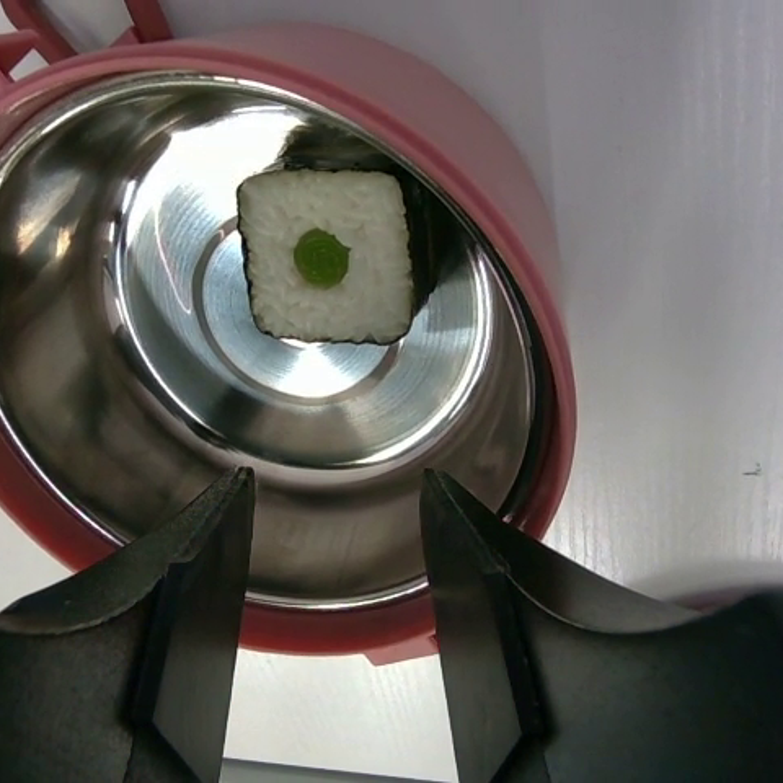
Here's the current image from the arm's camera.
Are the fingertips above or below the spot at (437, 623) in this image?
Above.

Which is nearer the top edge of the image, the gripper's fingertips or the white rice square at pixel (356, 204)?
The white rice square at pixel (356, 204).

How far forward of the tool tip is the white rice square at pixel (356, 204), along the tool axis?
Roughly 4.1 cm.

